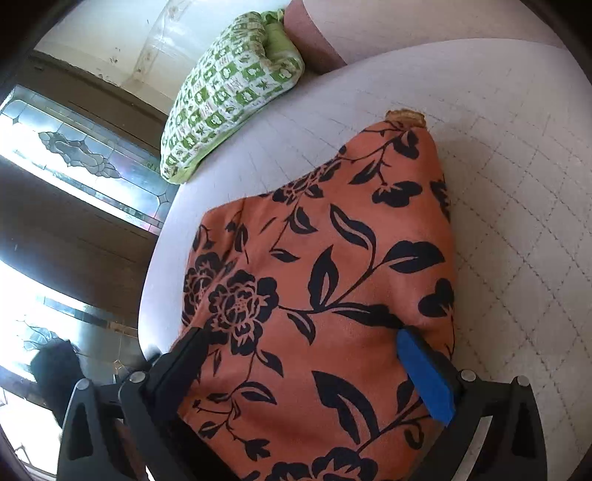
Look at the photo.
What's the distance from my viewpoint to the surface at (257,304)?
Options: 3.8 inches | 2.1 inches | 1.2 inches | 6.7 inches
6.7 inches
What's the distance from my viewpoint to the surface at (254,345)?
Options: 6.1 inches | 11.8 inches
6.1 inches
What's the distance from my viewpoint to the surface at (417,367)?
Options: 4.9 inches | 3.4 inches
3.4 inches
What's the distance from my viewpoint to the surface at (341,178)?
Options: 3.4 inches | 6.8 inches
6.8 inches
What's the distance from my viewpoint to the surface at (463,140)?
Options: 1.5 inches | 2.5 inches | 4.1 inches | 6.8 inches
6.8 inches
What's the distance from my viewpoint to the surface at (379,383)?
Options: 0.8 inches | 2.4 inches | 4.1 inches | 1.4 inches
4.1 inches
